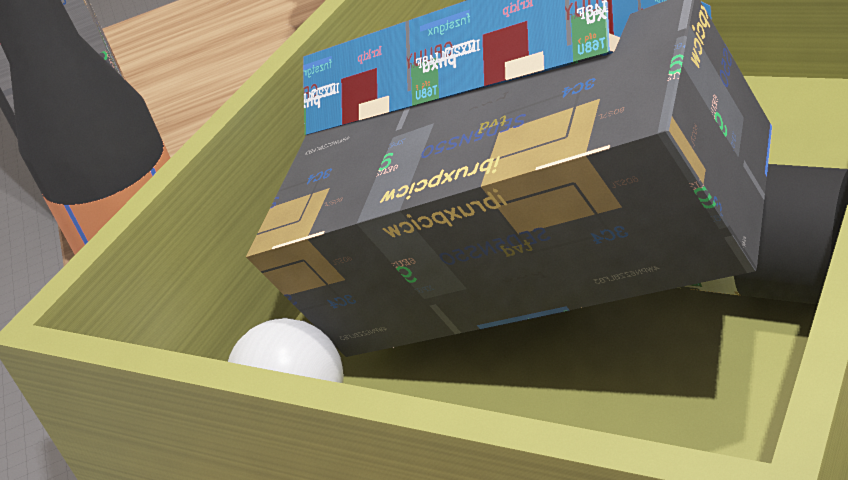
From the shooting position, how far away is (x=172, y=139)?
0.776 metres

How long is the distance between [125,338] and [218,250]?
0.068 metres

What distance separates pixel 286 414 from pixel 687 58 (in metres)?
0.187

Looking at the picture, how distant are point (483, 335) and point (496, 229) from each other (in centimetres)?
11.9

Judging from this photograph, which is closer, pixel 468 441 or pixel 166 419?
pixel 468 441

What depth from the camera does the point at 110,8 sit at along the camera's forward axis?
9.708 feet

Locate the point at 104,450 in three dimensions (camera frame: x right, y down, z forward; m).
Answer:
(-0.126, 0.083, 0.446)

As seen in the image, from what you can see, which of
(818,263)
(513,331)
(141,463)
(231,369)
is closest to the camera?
(231,369)

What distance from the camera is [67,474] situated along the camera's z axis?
1606 mm

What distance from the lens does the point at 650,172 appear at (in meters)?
0.390

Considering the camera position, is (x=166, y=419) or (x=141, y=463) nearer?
(x=166, y=419)

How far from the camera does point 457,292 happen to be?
46.9cm

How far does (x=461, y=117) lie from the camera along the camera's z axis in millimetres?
462

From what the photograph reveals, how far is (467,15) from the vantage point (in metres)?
0.475

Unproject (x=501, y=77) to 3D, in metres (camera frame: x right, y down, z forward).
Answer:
(0.032, -0.066, 0.460)

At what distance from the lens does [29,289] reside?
2.003 m

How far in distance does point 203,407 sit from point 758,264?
0.794 ft
